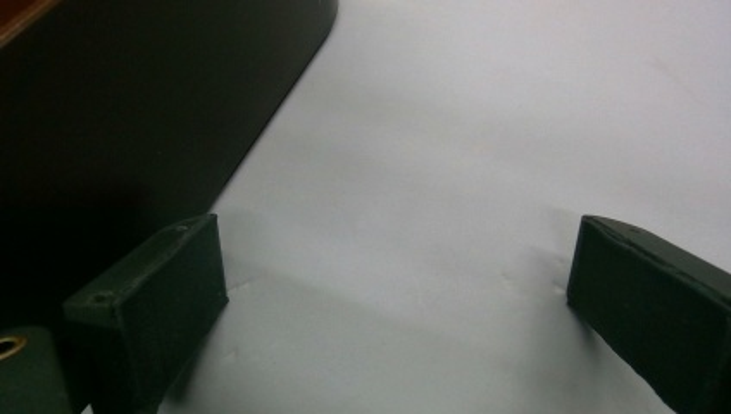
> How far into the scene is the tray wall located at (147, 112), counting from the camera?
9.8 cm
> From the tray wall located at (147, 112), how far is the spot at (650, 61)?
19.6 cm
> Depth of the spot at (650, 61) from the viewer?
16.1 cm
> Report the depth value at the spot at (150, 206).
10.4 cm
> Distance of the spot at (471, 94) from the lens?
15.5 cm
